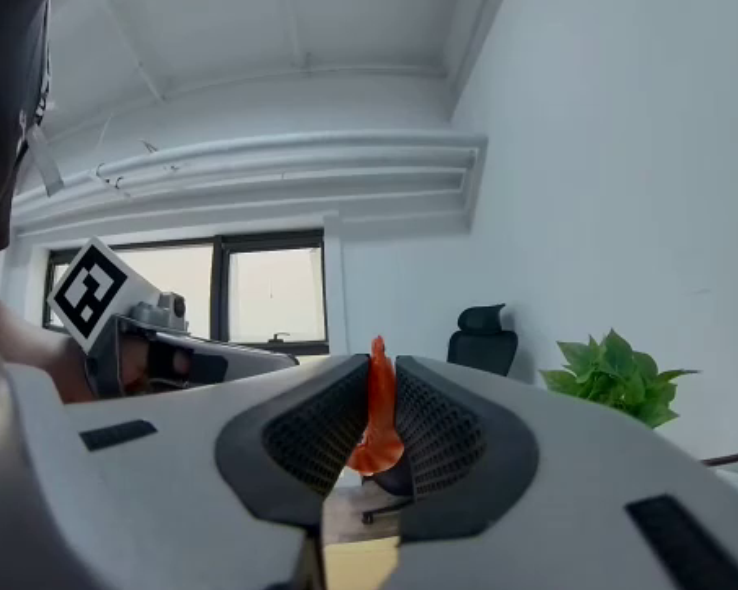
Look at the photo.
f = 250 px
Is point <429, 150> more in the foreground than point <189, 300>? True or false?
True

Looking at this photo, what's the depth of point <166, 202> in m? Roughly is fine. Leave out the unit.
1.5

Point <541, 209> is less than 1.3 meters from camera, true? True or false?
True

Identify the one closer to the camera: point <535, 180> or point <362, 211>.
point <535, 180>

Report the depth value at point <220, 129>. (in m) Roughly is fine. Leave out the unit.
1.5

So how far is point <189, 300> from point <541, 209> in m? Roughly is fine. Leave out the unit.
2.5

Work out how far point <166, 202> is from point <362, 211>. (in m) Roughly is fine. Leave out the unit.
1.6

